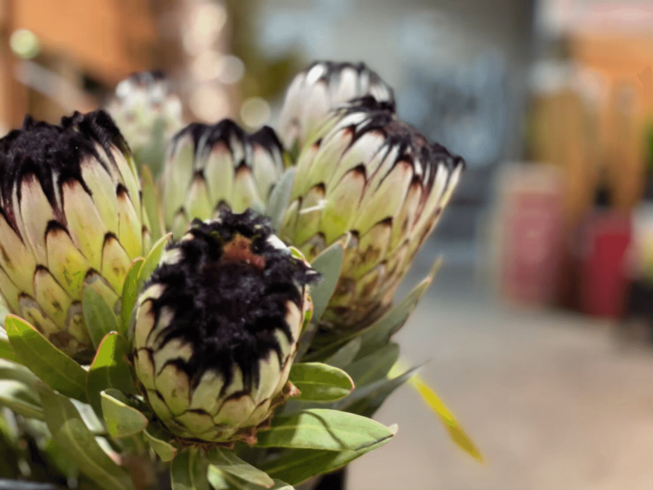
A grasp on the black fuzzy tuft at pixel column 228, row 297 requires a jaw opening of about 5.4 cm.
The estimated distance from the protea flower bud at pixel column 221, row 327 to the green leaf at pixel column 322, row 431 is 6.6 cm.
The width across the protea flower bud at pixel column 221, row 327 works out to 5.9 cm.
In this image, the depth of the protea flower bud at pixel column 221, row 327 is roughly 35.4 cm.
